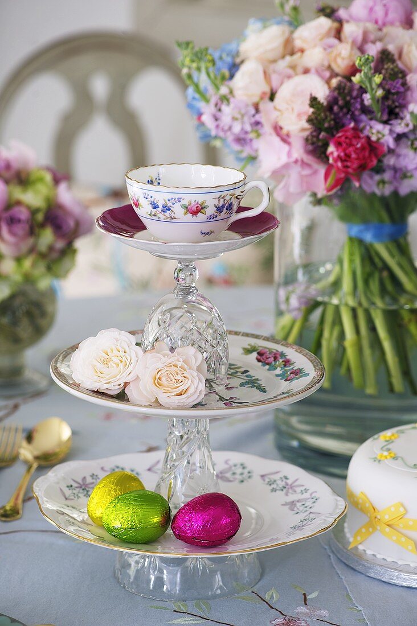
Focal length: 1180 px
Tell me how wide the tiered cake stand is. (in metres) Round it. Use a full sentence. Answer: The width across the tiered cake stand works out to 0.25 m.
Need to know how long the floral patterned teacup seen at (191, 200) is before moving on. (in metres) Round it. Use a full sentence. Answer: The actual length of the floral patterned teacup seen at (191, 200) is close to 0.10 m.
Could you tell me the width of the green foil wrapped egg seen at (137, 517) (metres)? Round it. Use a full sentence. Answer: The width of the green foil wrapped egg seen at (137, 517) is 0.05 m.
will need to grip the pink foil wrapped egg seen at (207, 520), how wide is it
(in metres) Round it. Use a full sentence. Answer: The width across the pink foil wrapped egg seen at (207, 520) works out to 0.05 m.
